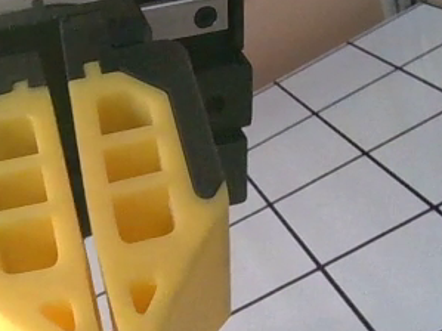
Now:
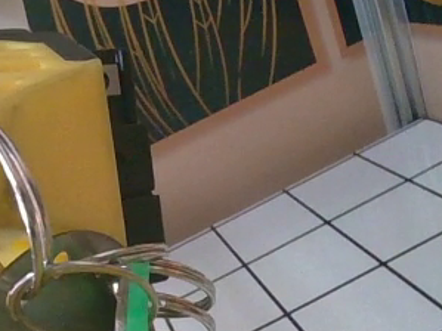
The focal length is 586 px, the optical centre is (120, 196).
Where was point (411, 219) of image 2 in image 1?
[397, 108]
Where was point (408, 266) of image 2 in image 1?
[389, 155]
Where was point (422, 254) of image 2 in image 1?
[403, 143]
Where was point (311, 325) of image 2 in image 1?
[291, 214]
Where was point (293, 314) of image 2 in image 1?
[275, 204]
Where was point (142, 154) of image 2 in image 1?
moved
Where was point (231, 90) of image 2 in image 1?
out of view
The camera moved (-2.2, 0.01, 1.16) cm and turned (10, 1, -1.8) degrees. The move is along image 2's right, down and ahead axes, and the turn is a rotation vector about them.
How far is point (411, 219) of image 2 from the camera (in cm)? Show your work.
Match in image 1: (397, 108)
Lens distortion: small
Without the rotation = (397, 108) rotated by (-10, -1, 1.8) degrees = (383, 220)
Shift in x = 383 - 411 = -28 px
Pixels from centre = 383 - 120 = 263 px
Depth = (focal length · move right - pixels from centre · move ahead) / shift = (586 · (-2.2) - 263 · 1.16) / (-28) = (-1289.2 - 305.08) / (-28) = -1594.28 / (-28) = 56.9 cm
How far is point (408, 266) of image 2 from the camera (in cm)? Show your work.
Match in image 1: (389, 155)
Lens distortion: small
Without the rotation = (389, 155) rotated by (-10, -1, 1.8) degrees = (377, 266)
Shift in x = 377 - 408 = -31 px
Pixels from centre = 377 - 120 = 257 px
Depth = (focal length · move right - pixels from centre · move ahead) / shift = (586 · (-2.2) - 257 · 1.16) / (-31) = (-1289.2 - 298.12) / (-31) = -1587.32 / (-31) = 51.2 cm
